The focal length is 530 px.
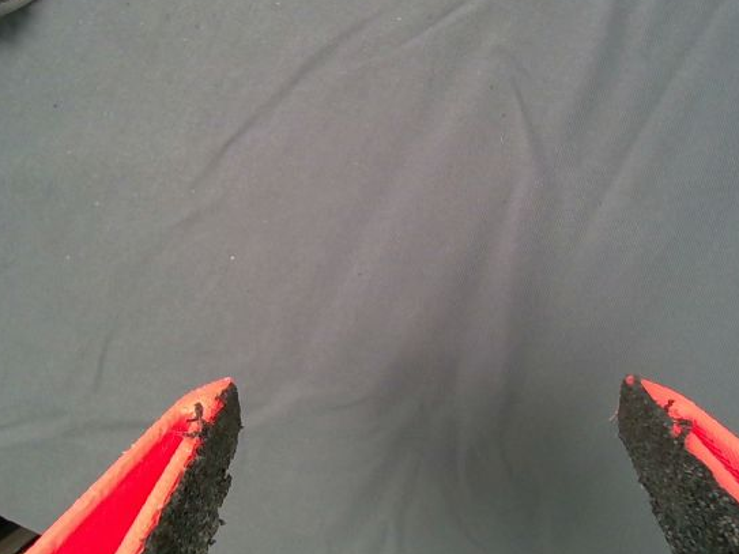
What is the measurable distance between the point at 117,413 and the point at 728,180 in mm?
309

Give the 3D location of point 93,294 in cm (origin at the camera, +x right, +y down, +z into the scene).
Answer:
(-12.8, 0.8, 24.5)

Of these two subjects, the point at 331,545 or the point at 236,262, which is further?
the point at 331,545

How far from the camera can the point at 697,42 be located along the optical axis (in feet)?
0.75

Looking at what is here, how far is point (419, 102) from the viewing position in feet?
0.77

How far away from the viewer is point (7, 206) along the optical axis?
23.9 centimetres

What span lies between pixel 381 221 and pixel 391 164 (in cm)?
2.6

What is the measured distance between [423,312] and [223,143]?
0.390ft

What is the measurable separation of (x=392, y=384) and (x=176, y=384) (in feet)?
0.34

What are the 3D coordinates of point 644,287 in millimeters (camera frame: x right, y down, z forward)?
(131, 5, 245)

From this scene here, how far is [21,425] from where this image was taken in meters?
0.25

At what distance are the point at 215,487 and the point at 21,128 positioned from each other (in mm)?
221

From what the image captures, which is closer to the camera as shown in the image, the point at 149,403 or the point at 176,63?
the point at 176,63

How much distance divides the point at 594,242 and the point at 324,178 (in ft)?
0.42

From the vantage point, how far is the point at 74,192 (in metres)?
0.24

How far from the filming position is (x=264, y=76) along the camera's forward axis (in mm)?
231

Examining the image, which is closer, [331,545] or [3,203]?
[3,203]

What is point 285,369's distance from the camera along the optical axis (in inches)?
9.88

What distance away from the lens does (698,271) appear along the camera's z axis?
243 millimetres

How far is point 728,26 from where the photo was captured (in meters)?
0.23

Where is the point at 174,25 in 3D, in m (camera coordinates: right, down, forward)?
(-0.085, -0.110, 0.228)
